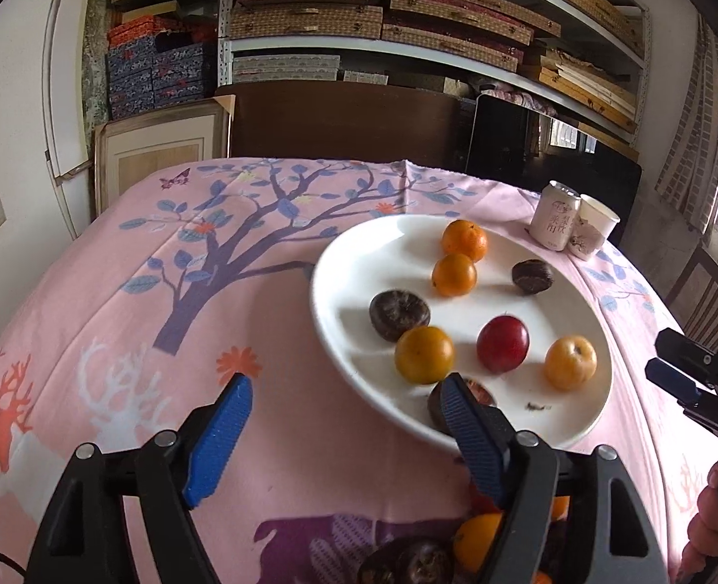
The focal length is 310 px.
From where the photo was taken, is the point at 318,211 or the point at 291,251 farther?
the point at 318,211

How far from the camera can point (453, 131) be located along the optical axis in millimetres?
969

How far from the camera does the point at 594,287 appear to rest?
0.31 metres

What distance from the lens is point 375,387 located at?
0.18 m

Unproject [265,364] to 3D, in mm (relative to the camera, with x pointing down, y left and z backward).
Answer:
(48, 61, -190)

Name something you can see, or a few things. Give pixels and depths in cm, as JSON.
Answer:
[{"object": "red plum", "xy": [502, 344], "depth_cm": 18.2}, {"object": "pink tablecloth", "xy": [102, 320], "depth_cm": 18.7}, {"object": "white plate", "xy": [330, 315], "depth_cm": 19.4}]

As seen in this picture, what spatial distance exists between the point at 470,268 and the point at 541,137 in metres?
1.05

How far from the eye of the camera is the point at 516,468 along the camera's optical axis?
0.06 m

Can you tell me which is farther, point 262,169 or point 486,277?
point 262,169

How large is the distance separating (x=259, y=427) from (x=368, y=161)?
1.04 m

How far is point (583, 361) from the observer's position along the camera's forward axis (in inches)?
6.72

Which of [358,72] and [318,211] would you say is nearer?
[318,211]

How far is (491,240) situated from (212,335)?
11.22 inches

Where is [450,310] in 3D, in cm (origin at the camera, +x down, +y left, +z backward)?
(1.5, -7.6, -24.5)

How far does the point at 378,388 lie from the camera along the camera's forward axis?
0.583ft

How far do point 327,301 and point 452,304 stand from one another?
0.11 meters

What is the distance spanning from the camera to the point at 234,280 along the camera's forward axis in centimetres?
24.8

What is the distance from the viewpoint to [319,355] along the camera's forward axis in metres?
0.20
